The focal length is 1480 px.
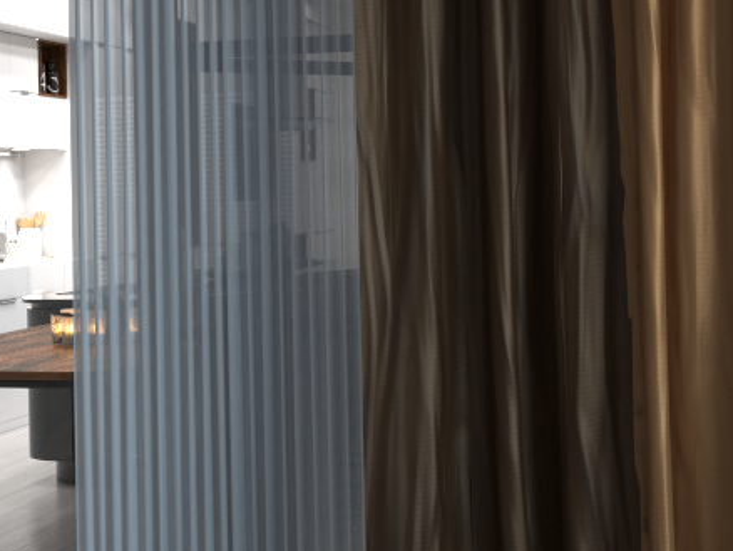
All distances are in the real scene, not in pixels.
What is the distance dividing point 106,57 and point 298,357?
587 millimetres

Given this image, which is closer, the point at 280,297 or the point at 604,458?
the point at 604,458

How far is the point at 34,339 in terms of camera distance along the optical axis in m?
5.91

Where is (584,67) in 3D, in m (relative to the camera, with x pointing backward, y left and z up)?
(-2.17, -0.32, 0.30)

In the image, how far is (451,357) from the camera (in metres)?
2.21

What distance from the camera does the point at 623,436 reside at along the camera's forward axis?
7.23 ft

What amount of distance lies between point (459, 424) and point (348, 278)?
11.6 inches

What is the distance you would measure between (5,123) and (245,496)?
7072 millimetres

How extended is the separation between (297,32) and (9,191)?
7775 millimetres

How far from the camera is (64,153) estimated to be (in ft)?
32.5

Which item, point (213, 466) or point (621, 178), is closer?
point (621, 178)

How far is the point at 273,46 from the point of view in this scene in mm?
2344

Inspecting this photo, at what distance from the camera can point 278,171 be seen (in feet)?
7.71

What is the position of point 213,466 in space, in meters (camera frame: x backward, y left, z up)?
(-2.43, 0.25, -0.31)

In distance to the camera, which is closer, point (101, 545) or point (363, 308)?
point (363, 308)

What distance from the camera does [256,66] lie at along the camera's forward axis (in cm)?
238

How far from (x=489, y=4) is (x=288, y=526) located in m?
0.88

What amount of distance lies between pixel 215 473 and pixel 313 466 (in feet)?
0.59

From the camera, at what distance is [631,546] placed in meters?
2.21

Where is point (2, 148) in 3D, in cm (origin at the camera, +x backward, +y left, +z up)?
(-939, 233, 81)

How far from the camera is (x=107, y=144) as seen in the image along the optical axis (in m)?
2.43
